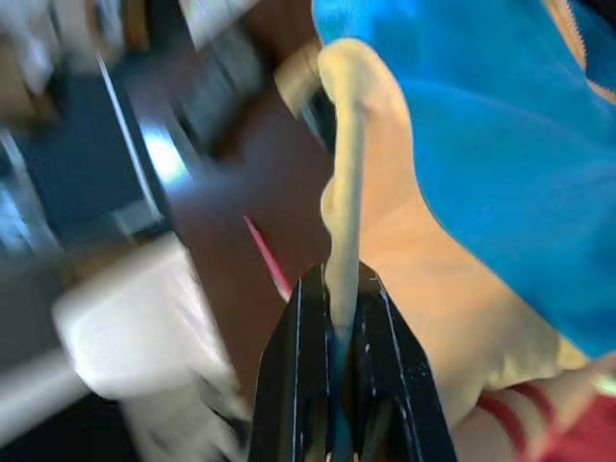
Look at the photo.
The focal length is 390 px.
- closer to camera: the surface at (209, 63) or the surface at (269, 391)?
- the surface at (269, 391)
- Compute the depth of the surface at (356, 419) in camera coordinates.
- 2.7in
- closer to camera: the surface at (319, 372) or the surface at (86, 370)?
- the surface at (319, 372)
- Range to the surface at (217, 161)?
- 20.9in
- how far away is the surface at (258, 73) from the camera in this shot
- 17.6in
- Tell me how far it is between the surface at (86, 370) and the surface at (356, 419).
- 43.0in
